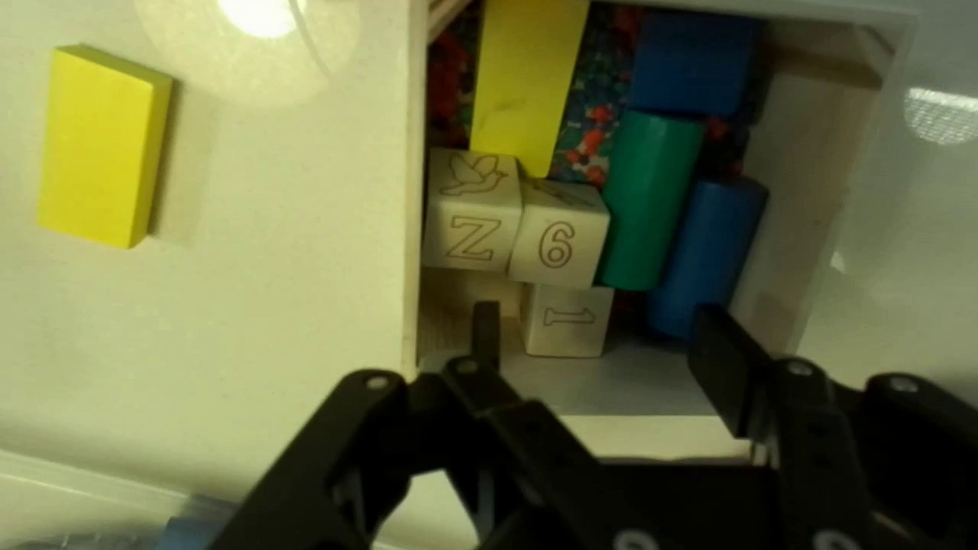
In the real world, the longest dimension of the yellow block at (98,148) is about 6.1 cm.
In this image, the depth of the yellow block at (98,148) is roughly 17.9 cm.
